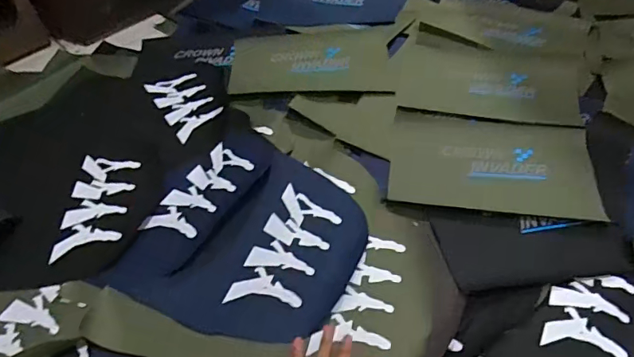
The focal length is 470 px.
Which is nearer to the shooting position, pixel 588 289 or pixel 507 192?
pixel 588 289

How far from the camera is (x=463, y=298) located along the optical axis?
1.946ft

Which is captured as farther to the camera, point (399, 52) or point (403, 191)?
point (399, 52)

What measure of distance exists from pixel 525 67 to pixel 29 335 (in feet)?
2.989

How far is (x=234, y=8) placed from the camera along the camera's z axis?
3.477ft

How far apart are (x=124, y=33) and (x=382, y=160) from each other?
663 millimetres

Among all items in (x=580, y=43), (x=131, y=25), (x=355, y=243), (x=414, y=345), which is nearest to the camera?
(x=414, y=345)

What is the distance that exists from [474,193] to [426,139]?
0.430ft

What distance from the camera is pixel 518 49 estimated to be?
3.003 ft

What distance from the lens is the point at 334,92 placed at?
88.4cm

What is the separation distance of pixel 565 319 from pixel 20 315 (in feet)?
2.307

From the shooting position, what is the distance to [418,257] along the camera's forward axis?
64.2cm

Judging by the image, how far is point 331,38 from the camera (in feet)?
3.231

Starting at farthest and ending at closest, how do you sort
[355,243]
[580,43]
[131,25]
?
[131,25], [580,43], [355,243]

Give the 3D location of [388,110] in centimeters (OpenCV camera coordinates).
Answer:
(12.8, -12.3, 84.4)

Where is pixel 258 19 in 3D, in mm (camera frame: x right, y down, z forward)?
(-130, -353, 1040)

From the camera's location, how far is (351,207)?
704 mm

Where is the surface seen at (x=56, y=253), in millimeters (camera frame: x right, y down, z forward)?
(-374, 108, 672)

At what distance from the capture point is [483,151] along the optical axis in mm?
768

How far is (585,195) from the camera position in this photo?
709 mm

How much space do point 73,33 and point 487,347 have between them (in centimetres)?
99.4

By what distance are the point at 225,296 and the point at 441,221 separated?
1.070 ft

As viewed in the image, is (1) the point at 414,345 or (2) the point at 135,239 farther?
(2) the point at 135,239
